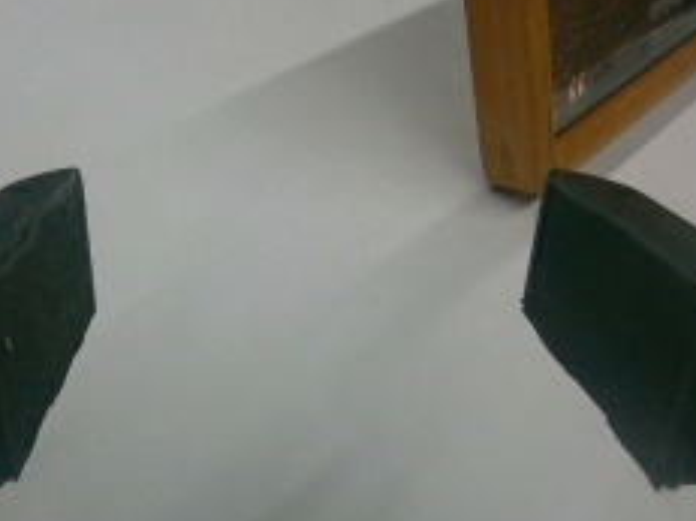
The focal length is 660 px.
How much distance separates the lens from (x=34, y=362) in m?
0.082

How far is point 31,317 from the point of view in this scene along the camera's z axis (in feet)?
0.267

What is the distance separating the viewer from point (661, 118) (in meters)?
0.274

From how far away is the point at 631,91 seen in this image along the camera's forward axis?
0.246 m

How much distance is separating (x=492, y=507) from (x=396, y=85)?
0.170 metres

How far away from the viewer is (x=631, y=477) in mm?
163

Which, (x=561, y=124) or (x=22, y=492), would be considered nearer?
(x=22, y=492)

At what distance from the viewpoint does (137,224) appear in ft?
0.638

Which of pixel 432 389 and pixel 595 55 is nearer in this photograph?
pixel 432 389

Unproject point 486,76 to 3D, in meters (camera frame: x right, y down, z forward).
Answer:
(0.042, -0.057, 0.207)

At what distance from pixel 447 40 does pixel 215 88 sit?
0.111 meters

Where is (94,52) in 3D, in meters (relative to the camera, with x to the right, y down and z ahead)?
(-0.104, -0.086, 0.257)

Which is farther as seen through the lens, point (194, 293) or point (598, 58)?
point (598, 58)

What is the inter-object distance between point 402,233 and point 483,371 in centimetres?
5.2

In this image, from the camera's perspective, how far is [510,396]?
0.174m

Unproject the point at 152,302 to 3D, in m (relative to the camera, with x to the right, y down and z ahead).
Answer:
(-0.054, 0.012, 0.175)

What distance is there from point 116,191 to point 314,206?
6.4 centimetres

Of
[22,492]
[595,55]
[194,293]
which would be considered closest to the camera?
[22,492]

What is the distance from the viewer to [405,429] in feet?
0.531

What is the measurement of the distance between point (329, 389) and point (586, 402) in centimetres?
6.6

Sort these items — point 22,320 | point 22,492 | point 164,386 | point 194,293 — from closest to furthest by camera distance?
point 22,320
point 22,492
point 164,386
point 194,293

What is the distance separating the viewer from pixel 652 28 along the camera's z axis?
0.824 ft

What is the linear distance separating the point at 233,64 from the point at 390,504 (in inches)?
7.31
